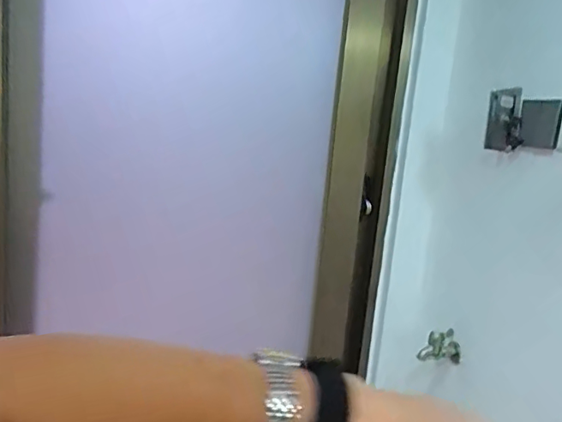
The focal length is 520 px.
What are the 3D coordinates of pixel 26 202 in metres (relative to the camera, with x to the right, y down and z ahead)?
(-0.681, -0.022, 1.381)

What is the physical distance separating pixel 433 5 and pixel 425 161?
0.391m

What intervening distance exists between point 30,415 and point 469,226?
51.09 inches

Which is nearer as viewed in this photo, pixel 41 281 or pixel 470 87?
pixel 470 87

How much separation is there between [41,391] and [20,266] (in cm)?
140.0

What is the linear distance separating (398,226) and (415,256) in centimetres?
10.0

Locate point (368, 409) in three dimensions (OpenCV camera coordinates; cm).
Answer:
(4.6, 10.4, 27.8)

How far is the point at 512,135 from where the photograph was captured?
3.618 ft

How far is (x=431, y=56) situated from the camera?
4.342 ft

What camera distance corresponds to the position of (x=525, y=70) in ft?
4.267

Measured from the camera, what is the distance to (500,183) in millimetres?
1289

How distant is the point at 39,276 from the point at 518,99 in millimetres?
1346

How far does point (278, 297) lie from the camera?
4.869 feet

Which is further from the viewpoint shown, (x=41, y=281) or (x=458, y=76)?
(x=41, y=281)

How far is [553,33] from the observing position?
4.106 ft

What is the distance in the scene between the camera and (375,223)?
1502 mm

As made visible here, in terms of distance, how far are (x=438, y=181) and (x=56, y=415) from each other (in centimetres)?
129.4

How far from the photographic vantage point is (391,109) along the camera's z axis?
4.647ft

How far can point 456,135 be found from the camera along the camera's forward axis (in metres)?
1.393

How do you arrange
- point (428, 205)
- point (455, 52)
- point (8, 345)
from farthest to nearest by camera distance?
point (428, 205) > point (455, 52) > point (8, 345)

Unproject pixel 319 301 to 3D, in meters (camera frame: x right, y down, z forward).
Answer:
(0.117, 0.272, 1.582)

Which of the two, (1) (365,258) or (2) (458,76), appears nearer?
(2) (458,76)

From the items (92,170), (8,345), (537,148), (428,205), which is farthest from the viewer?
(428,205)
